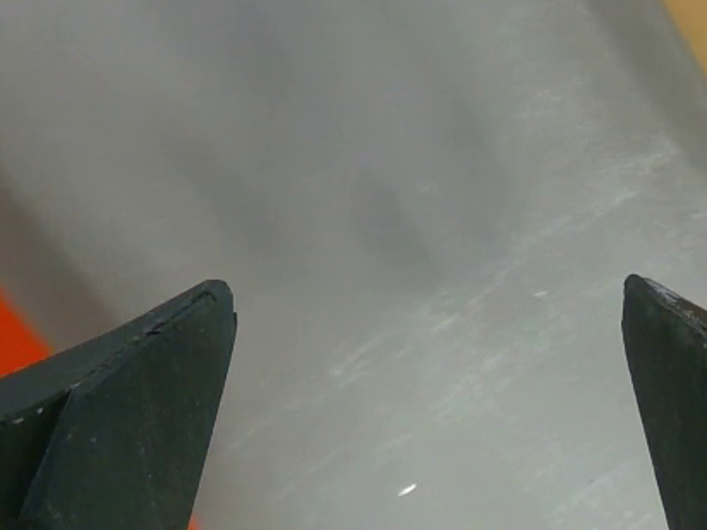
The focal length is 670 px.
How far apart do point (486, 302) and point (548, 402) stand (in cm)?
4.3

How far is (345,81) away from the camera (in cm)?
20.2

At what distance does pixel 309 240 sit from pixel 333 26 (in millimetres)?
66

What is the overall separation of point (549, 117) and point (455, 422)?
107mm

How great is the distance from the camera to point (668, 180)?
214mm

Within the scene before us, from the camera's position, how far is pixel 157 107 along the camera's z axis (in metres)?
0.201

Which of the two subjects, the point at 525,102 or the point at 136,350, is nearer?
the point at 136,350

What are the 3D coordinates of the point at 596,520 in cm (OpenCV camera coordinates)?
(8.8, 9.2, 24.1)

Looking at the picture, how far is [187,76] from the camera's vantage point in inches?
7.85

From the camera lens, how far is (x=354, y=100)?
0.203m

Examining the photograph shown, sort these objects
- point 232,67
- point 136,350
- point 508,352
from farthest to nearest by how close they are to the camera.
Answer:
point 508,352, point 232,67, point 136,350

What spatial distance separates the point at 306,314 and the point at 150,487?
0.108 meters

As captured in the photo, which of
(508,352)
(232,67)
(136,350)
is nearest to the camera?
(136,350)

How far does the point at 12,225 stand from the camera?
0.680 feet

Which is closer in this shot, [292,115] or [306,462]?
[292,115]

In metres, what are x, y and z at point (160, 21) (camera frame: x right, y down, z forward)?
(-0.056, -0.071, 0.195)

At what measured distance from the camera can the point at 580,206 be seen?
8.44 inches

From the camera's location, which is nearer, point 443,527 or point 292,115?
point 292,115

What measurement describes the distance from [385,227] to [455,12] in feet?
0.229

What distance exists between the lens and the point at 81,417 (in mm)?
92

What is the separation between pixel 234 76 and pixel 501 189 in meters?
0.090

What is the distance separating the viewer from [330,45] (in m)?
0.199

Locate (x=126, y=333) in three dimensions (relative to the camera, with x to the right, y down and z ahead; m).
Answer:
(-0.037, 0.011, 0.116)
